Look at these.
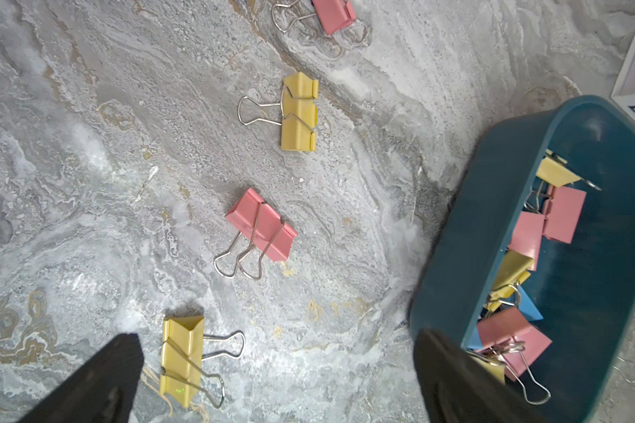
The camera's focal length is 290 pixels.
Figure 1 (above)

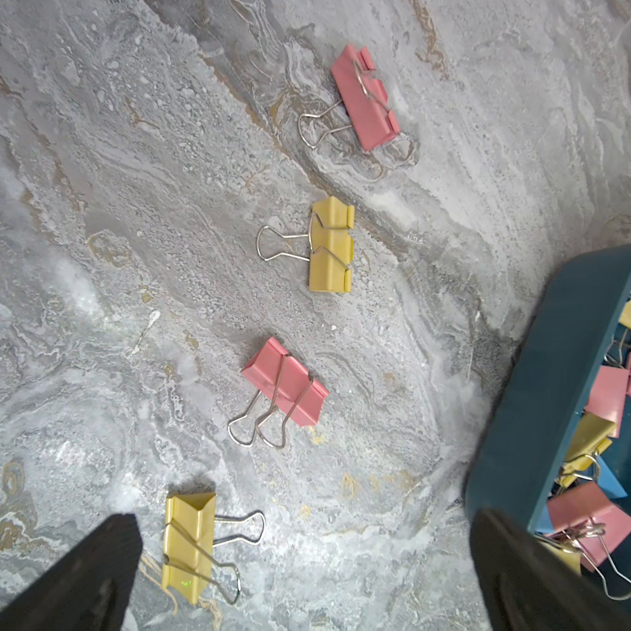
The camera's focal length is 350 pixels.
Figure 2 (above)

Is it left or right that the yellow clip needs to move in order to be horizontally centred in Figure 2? Right.
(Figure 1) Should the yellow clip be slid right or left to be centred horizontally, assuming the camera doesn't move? Right.
